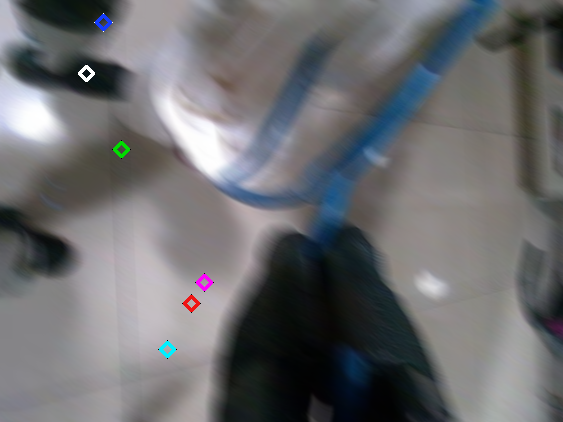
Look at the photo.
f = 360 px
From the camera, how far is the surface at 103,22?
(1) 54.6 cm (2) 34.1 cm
(2) 34.1 cm
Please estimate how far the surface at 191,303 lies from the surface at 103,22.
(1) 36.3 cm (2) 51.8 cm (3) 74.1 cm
(2) 51.8 cm
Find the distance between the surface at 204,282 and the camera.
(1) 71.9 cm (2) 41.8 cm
(1) 71.9 cm
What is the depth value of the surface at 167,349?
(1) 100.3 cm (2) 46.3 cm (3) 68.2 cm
(3) 68.2 cm
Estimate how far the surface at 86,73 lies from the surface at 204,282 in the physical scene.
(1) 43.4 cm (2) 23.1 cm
(1) 43.4 cm
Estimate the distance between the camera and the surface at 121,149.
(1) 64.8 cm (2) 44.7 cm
(1) 64.8 cm
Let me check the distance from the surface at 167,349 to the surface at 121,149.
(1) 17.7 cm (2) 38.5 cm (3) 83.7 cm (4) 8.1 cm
(2) 38.5 cm
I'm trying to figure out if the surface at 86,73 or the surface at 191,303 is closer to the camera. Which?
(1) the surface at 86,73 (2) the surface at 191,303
(1) the surface at 86,73
